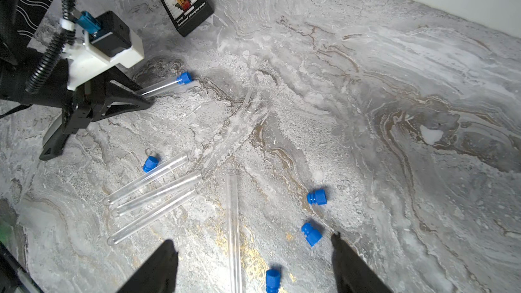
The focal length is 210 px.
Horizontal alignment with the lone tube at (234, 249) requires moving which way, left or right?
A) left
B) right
A
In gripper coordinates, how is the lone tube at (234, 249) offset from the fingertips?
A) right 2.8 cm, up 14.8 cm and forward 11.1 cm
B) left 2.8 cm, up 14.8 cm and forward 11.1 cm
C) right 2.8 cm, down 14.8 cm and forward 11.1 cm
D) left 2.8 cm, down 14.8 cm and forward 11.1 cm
D
